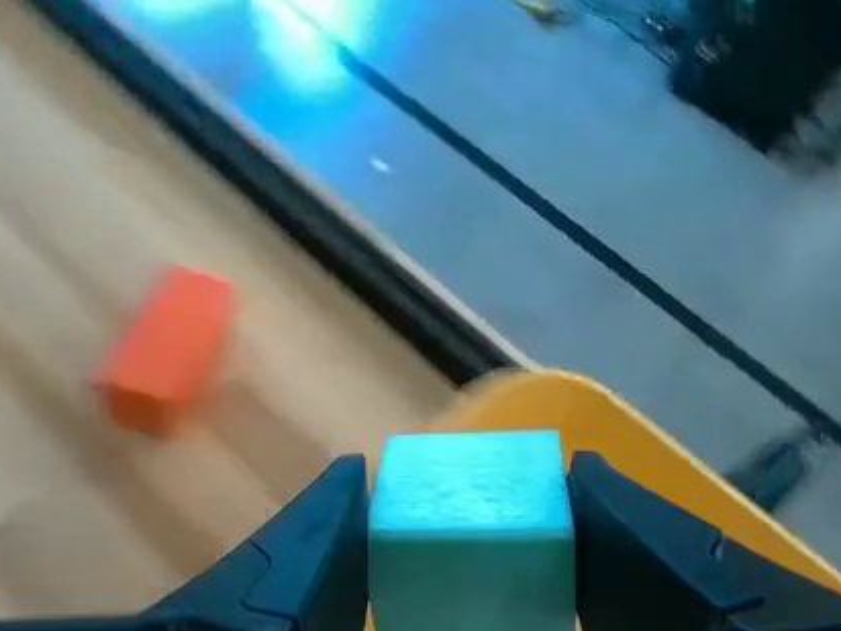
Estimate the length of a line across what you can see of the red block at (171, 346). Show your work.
Actual size ≈ 6.7 cm
Endpoints: (119, 424), (218, 279)
Size in pixels = √((218 − 119)² + (424 − 279)²) = 176 px
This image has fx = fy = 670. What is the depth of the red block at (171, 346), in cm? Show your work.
Distance from the camera = focal length × actual size ÷ size in pixels = 670 × 6.7 ÷ 176 = 25.5 cm
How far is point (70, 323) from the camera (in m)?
0.272
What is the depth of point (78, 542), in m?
0.224
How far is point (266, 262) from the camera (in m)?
0.318
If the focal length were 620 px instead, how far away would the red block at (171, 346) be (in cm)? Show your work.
Distance from the camera = focal length × actual size ÷ size in pixels = 620 × 6.7 ÷ 176 = 23.6 cm
